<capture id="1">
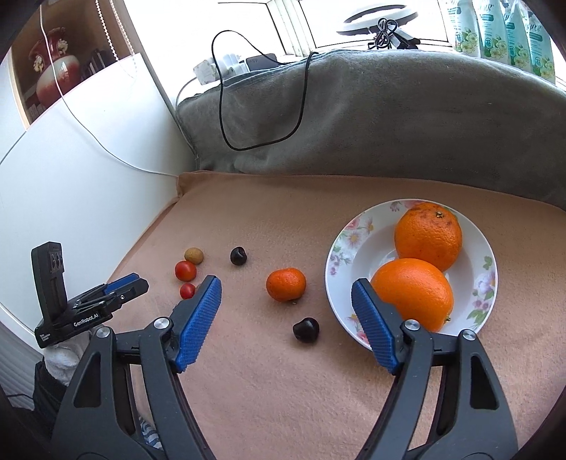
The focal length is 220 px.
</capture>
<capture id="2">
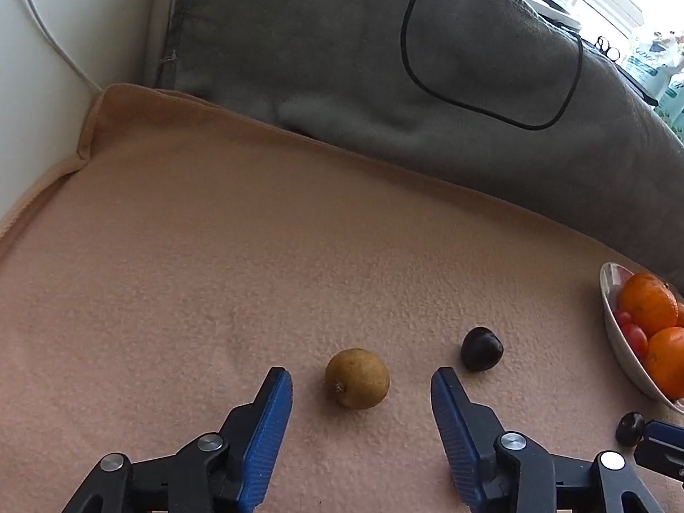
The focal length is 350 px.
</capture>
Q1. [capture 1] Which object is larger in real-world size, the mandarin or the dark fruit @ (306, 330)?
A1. the mandarin

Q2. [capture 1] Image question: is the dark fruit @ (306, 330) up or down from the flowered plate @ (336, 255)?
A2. down

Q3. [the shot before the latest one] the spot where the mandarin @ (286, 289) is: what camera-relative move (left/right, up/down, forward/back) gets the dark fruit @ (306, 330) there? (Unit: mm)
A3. 19 millimetres to the left, 33 millimetres up, 26 millimetres forward

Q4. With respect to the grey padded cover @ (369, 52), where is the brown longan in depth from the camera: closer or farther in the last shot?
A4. closer

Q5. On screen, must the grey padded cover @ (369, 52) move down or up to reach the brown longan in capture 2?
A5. down

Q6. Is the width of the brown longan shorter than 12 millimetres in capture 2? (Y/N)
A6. N

